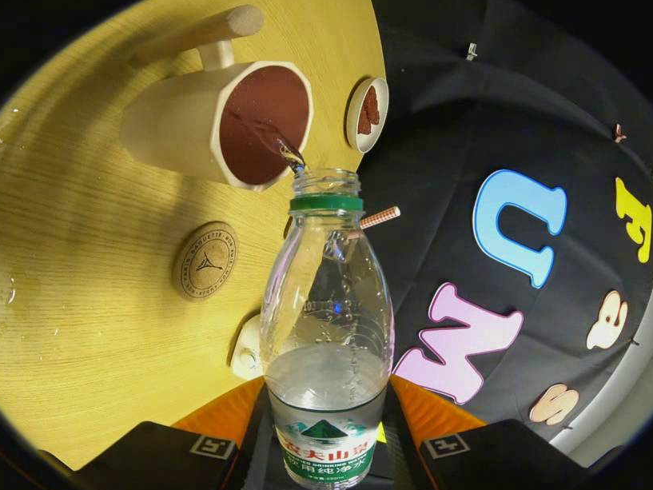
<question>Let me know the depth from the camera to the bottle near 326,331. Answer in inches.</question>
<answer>3.7 inches</answer>
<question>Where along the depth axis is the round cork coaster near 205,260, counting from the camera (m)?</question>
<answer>0.250 meters</answer>
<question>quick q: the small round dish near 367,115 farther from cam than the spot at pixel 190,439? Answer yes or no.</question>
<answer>Yes</answer>
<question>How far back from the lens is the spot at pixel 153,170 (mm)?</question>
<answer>161 millimeters</answer>
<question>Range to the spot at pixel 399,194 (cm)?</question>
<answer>68.4 centimeters</answer>
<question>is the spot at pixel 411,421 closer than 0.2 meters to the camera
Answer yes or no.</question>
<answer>Yes</answer>
